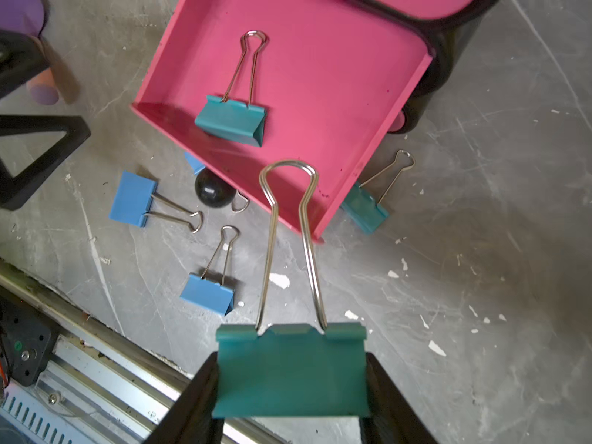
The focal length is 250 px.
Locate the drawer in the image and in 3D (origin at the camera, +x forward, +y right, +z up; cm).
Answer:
(328, 77), at (18.9, 2.4, 10.1)

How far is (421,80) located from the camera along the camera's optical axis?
0.539 ft

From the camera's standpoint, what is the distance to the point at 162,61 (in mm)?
184

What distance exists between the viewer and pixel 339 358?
0.09 metres

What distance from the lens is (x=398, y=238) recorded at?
0.795ft

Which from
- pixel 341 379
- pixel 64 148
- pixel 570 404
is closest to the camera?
pixel 341 379

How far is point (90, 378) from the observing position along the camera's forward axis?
26.5 centimetres

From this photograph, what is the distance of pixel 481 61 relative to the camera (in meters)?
0.25

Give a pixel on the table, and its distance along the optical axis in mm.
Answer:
(501, 231), 233 mm

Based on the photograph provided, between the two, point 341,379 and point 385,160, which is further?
point 385,160

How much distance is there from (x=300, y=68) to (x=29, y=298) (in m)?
0.38

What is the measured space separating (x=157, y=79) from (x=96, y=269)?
0.21 metres

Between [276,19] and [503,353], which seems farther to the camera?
[503,353]

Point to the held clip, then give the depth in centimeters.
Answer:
[290, 369], 8.5 centimeters

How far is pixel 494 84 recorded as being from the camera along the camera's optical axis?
0.24 meters

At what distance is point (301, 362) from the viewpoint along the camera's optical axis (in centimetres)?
8.5

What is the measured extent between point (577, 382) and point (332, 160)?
0.879 ft

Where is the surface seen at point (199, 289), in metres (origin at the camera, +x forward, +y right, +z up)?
(0.245, -0.096, -0.063)

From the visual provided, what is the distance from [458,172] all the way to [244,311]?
0.24m

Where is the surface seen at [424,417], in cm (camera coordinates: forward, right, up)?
(22.8, 11.4, -16.3)
